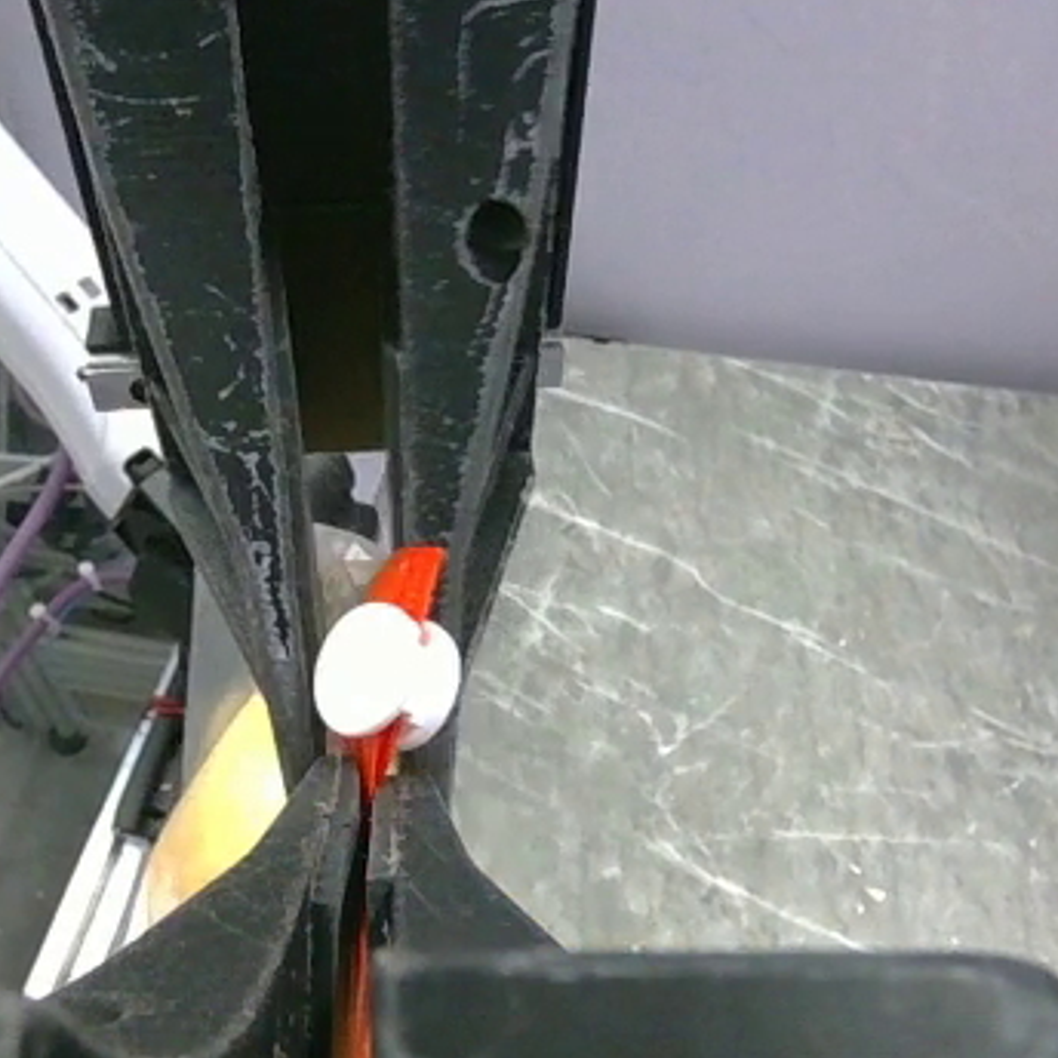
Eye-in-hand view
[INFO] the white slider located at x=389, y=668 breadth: 0.7 in
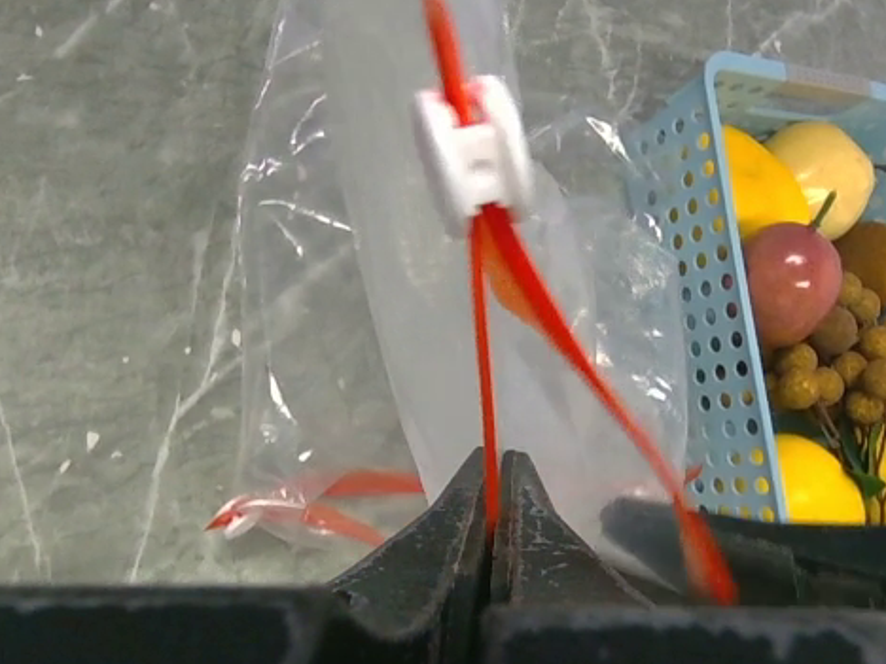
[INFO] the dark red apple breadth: 1.9 in
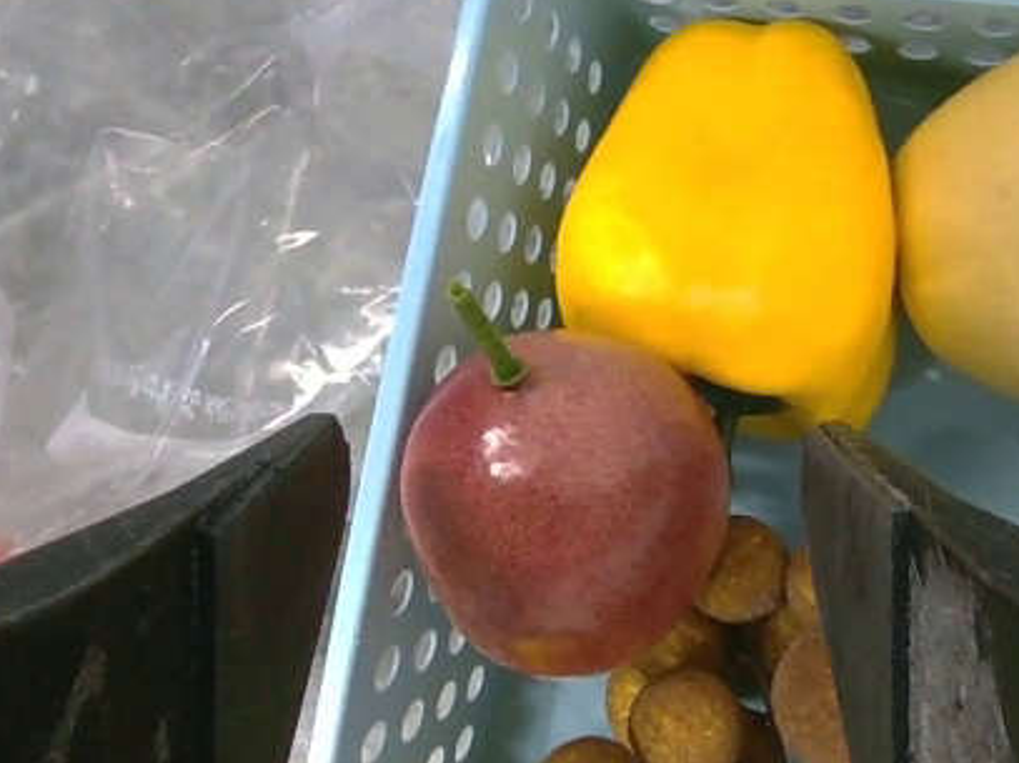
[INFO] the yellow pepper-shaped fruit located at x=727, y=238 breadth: 2.4 in
